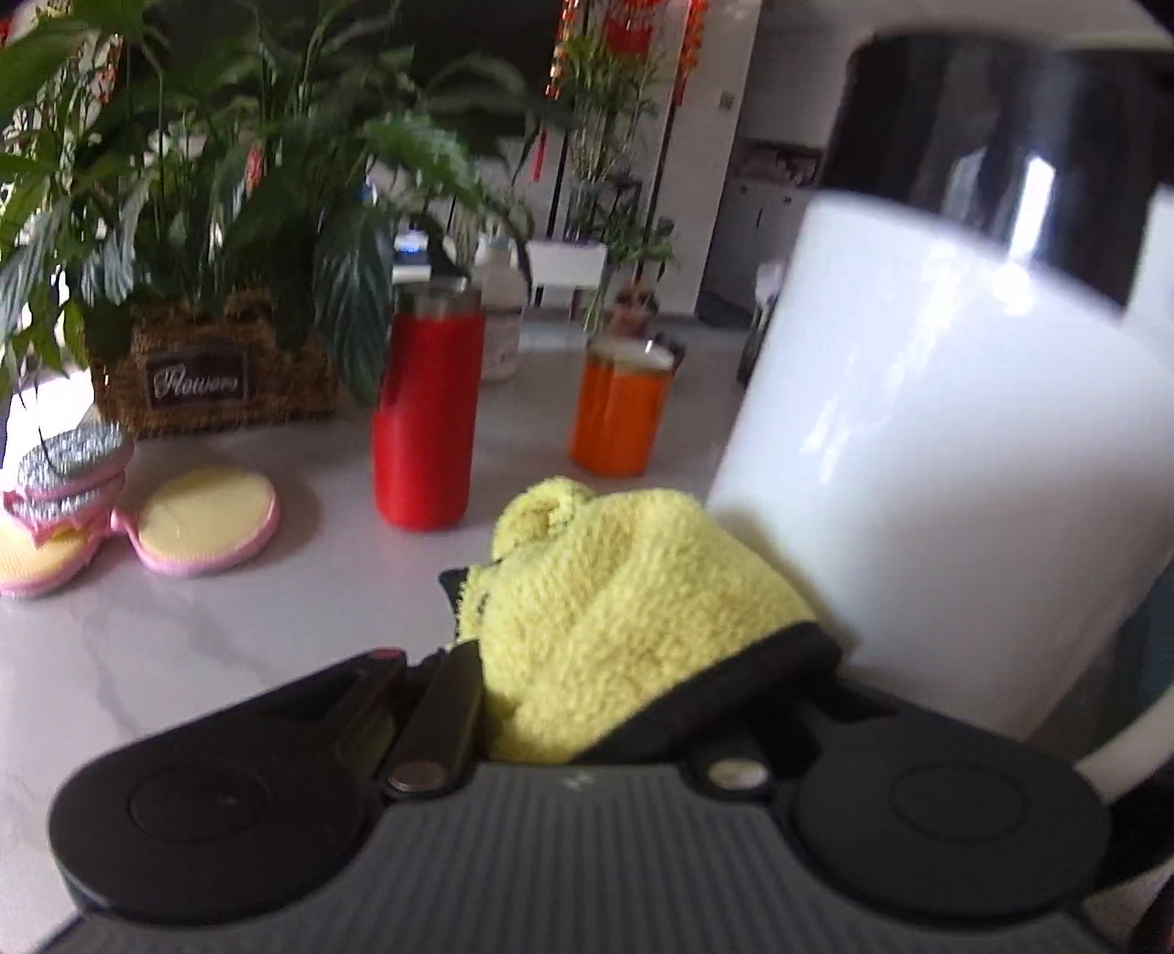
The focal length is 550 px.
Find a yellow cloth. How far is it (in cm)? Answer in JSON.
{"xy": [605, 601], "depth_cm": 8.5}
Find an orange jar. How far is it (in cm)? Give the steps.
Location: (625, 376)
Opposite edges: (578, 400), (660, 414)
Span in pixels = √((660 − 578)² + (414 − 400)²) = 83 px
Physical span ≈ 7.0 cm
Depth = focal length × physical span / span in pixels = 550 × 7.0 / 83 = 46.4 cm
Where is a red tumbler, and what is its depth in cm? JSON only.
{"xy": [425, 419], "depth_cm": 30.8}
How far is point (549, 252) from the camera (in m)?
2.002
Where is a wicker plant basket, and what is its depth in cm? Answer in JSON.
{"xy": [189, 376], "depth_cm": 36.4}
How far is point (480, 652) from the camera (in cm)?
9.1
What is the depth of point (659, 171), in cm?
224.2
